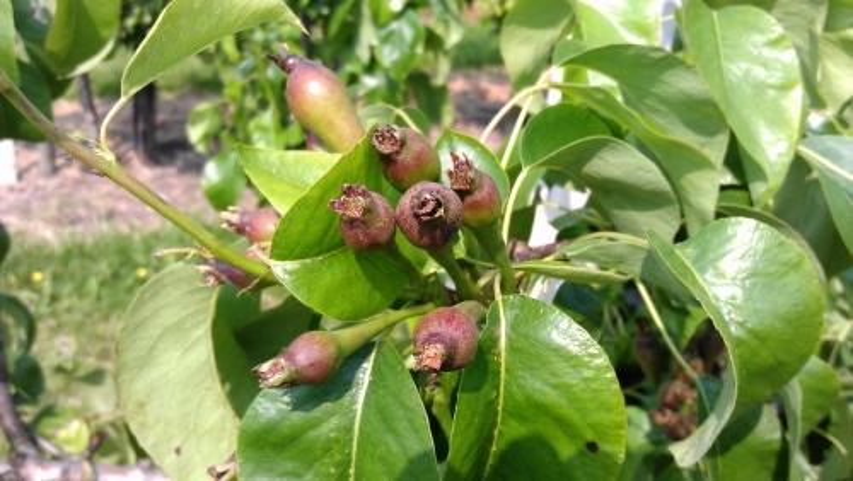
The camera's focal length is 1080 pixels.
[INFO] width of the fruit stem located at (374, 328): 0.4 centimeters
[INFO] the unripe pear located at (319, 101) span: 3.1 centimeters
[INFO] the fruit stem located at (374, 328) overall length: 2.4 centimeters
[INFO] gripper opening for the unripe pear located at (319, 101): 1.6 centimeters
